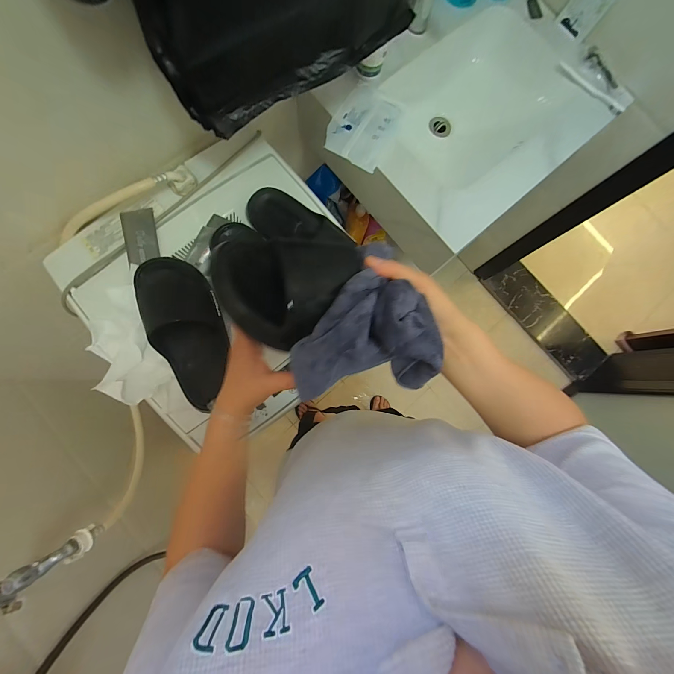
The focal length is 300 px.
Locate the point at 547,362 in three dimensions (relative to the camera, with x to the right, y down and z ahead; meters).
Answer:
(1.074, 0.132, 1.517)

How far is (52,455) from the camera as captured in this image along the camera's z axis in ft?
2.42

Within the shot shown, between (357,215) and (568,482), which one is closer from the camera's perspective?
(568,482)

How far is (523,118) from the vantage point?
0.69 meters

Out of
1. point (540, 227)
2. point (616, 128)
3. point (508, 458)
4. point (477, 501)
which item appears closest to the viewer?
point (477, 501)

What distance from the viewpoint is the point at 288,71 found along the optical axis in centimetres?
41.6

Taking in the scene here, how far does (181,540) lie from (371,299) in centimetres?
34.7

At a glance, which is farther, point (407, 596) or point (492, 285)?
point (492, 285)

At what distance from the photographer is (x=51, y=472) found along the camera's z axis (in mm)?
736

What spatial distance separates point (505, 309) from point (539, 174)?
103.3 cm

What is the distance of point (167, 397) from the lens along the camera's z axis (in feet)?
1.71

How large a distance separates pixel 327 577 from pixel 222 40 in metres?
0.53

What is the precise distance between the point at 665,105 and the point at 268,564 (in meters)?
1.20

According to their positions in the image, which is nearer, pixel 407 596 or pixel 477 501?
pixel 407 596

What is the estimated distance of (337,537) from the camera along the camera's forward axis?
20.9 cm

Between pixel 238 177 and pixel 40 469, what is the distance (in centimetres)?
83.2

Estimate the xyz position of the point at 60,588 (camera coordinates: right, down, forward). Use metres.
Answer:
(-0.502, 0.456, 0.541)

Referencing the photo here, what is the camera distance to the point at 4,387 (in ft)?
2.12

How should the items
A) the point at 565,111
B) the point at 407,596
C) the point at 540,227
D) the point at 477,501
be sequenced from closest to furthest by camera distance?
the point at 407,596 → the point at 477,501 → the point at 565,111 → the point at 540,227

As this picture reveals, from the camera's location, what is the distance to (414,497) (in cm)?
22.3

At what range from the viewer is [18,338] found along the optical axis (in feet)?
2.09

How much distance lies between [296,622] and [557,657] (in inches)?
5.20

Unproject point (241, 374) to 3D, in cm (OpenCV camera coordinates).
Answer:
(-10.7, 4.2, 33.1)
